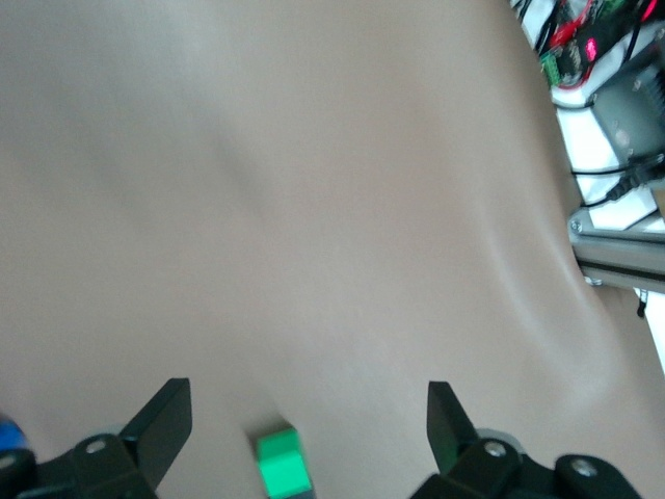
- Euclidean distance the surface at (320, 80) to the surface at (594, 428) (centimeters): 48.1
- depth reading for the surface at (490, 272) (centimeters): 41.5
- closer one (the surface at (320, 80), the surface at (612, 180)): surface at (320, 80)
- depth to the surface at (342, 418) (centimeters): 39.7
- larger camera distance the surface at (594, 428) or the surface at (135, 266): surface at (594, 428)
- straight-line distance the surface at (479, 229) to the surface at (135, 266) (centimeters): 32.1
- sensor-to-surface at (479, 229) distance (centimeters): 40.8
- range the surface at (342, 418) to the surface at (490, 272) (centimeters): 21.1
